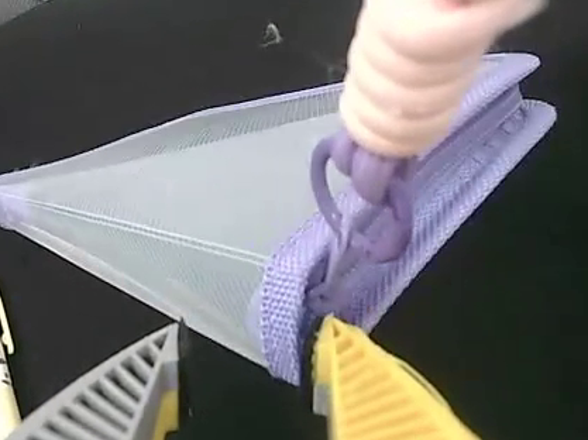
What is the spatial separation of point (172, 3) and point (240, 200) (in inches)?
7.95

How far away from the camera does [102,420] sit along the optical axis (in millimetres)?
92

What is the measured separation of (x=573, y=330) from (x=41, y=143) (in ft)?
0.854

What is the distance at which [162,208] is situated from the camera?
25.6 cm

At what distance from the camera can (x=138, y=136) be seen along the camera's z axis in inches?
11.72

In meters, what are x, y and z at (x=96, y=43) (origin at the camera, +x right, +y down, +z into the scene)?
(-0.121, -0.109, 0.378)

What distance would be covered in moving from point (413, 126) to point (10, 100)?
1.043 feet

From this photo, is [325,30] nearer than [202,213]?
No

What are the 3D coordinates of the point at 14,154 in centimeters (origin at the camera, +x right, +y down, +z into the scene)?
(-14.6, -3.4, 32.2)

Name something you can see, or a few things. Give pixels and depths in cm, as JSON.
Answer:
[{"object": "pouch", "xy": [193, 196], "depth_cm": 26.1}]

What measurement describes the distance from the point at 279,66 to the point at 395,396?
282 millimetres

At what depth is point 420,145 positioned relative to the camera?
0.305 ft

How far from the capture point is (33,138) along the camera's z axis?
329 mm

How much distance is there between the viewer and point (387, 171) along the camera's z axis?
0.101 m

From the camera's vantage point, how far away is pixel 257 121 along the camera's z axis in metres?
0.298

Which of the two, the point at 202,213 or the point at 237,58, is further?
the point at 237,58

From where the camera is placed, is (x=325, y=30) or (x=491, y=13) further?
(x=325, y=30)

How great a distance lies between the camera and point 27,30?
0.388 metres
